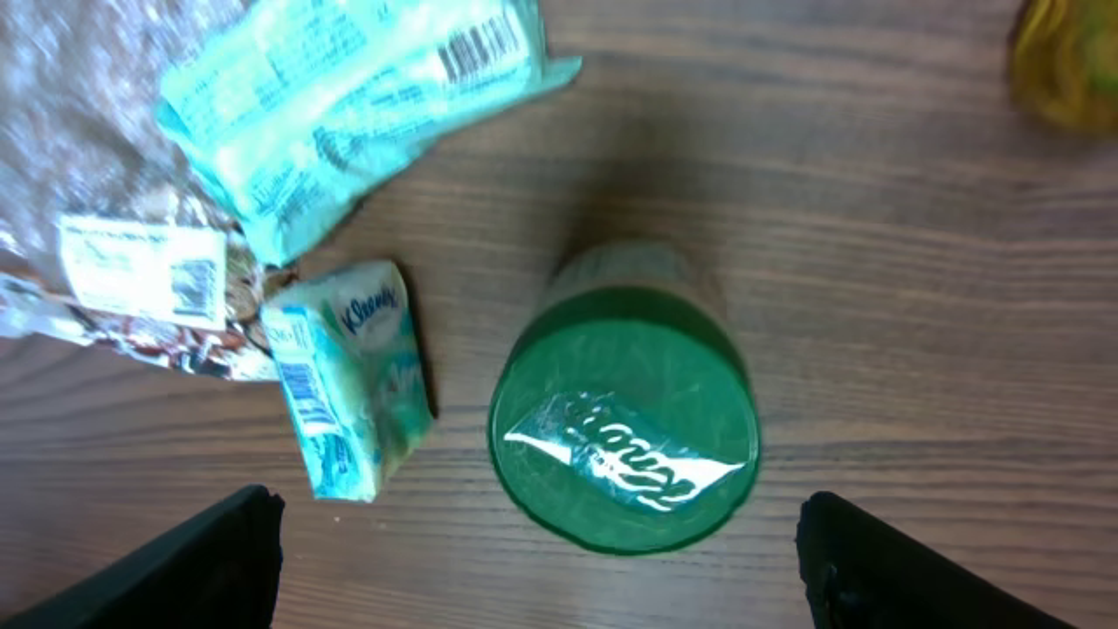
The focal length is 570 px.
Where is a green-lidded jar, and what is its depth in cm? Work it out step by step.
Position in the image: (626, 435)
Endpoints: (487, 431), (745, 373)
Span in the image = sqrt((745 - 487)**2 + (431 - 373)**2) = 264 px
Physical span ~ 6.1 cm
Distance from the camera = focal length * physical span / span in the image = 570 * 6.1 / 264 = 13.2 cm
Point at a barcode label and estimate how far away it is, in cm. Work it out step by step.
Position in the image: (486, 44)
Endpoints: (444, 65), (517, 33)
Span in the image = sqrt((517 - 444)**2 + (65 - 33)**2) = 80 px
Physical span ~ 2.4 cm
Distance from the camera = focal length * physical span / span in the image = 570 * 2.4 / 80 = 17.1 cm
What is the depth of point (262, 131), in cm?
17.3
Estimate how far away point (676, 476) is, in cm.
12.7
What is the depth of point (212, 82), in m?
0.166
